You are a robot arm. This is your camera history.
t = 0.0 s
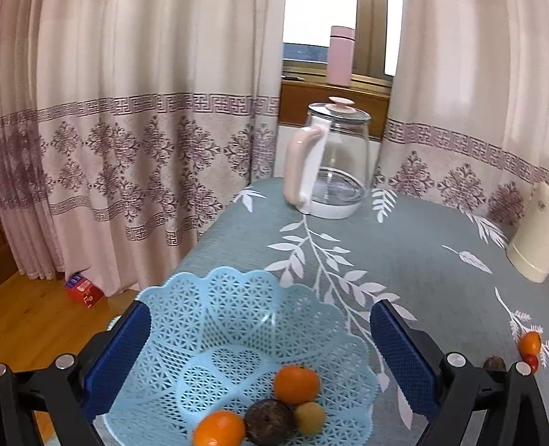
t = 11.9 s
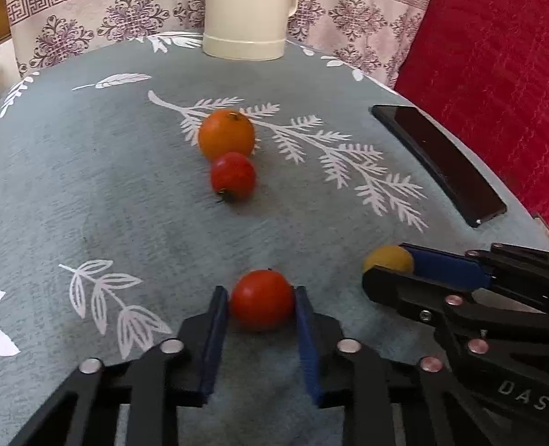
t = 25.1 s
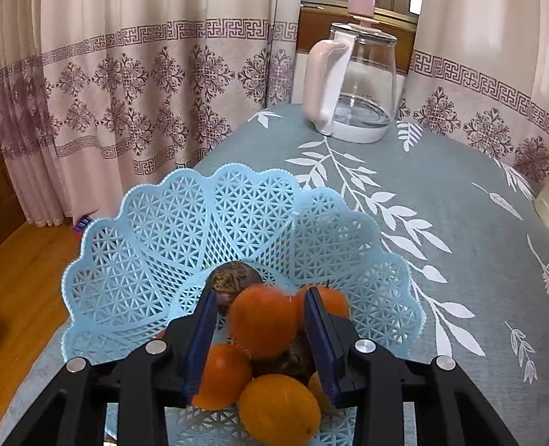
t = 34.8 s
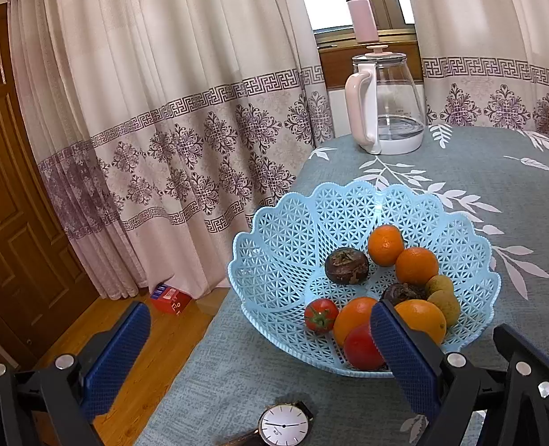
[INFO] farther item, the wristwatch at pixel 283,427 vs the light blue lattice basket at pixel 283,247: The light blue lattice basket.
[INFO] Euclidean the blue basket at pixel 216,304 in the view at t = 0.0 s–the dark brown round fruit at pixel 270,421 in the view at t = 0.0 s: 12.8 centimetres.
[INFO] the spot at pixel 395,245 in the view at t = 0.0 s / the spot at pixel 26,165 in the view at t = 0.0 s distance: 140.7 centimetres.
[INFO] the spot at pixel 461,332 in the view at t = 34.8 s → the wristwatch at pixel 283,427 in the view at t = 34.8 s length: 12.9 centimetres.
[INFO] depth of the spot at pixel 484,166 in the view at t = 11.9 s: 24.6 centimetres.
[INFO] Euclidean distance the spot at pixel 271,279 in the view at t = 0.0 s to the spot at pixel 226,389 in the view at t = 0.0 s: 11.7 centimetres.
